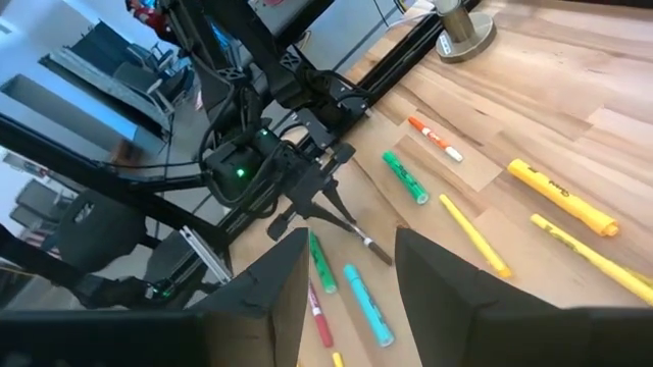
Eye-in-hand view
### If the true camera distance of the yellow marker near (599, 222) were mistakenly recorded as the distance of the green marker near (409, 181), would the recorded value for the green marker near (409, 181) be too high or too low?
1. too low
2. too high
1.

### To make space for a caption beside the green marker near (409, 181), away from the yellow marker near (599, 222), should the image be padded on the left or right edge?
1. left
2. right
1.

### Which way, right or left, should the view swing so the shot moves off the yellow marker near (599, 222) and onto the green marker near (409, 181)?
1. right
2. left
2.

